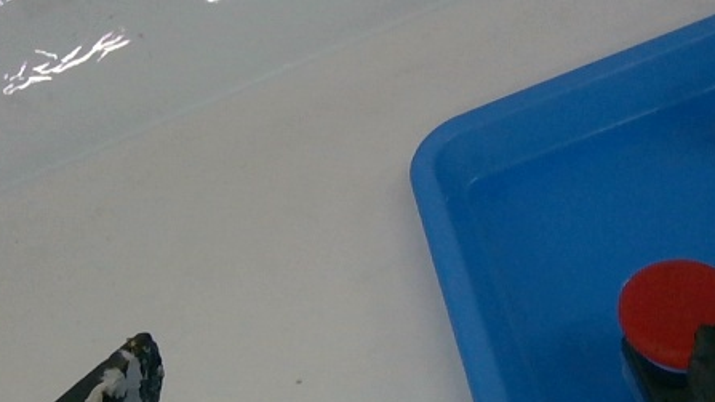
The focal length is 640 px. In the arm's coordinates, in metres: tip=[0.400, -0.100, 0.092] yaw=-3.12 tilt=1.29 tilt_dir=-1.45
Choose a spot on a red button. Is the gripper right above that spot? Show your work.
Red button: pixel (685, 314)
Going straight down, the gripper lands: below the image
Error right in the image ≈ 0.054 m
Error up in the image ≈ 0.056 m
Image right, in the arm's axes = (cos(yaw), sin(yaw)) = (cos(-3.12), sin(-3.12)) = (-1.000, -0.022)
Image up, in the arm's axes = (-sin(yaw), cos(yaw)) = (0.022, -1.000)
Move = error right × image right + error up × image up = 0.054 × (-1.000, -0.022) + 0.056 × (0.022, -1.000) = (-0.053, -0.057) m
Goal = tip + move = (0.400, -0.100) + (-0.053, -0.057) = (0.347, -0.157) m
Length of the move = √((-0.053)² + (-0.057)²) = 0.078 m
Lined up (within 0.02 m)? 0.078 ≥ 0.02, so no
